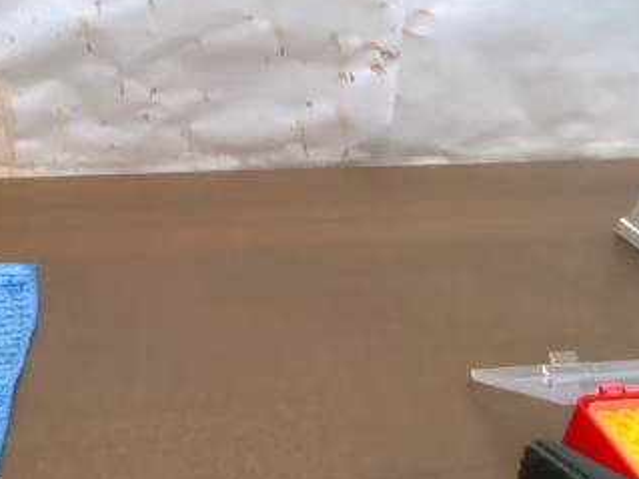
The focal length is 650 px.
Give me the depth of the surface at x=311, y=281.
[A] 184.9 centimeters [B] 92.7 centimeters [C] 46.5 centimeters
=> C
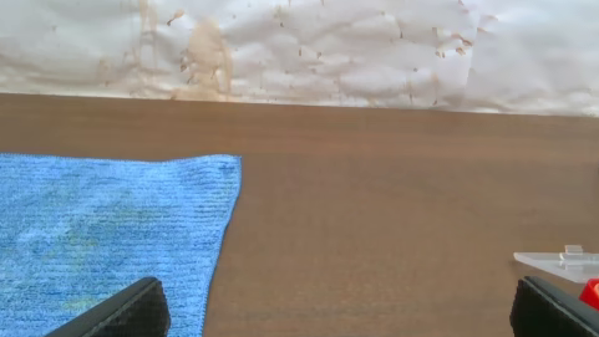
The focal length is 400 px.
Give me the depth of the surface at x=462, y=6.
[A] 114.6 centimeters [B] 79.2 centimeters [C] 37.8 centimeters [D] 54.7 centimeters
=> D
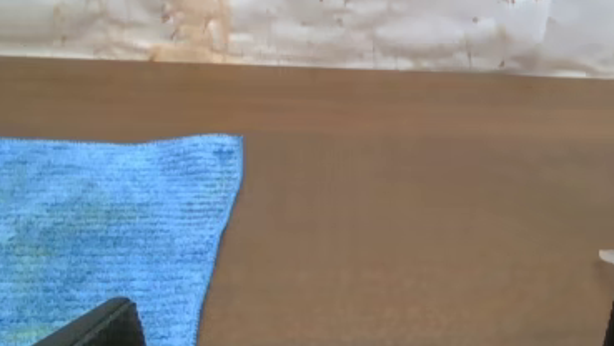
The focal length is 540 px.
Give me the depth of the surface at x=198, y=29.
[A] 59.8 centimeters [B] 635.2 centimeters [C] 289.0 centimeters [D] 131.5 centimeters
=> A
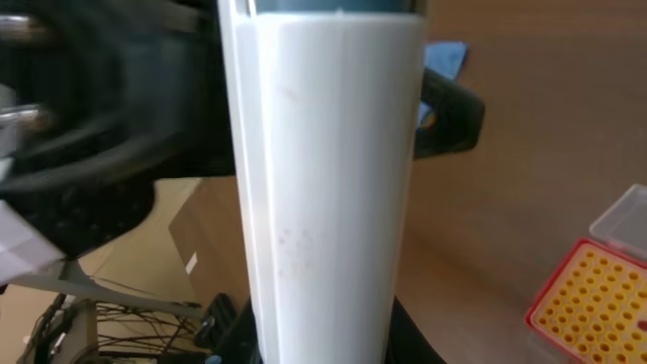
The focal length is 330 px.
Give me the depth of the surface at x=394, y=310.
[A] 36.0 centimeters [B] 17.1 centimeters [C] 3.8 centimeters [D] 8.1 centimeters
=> D
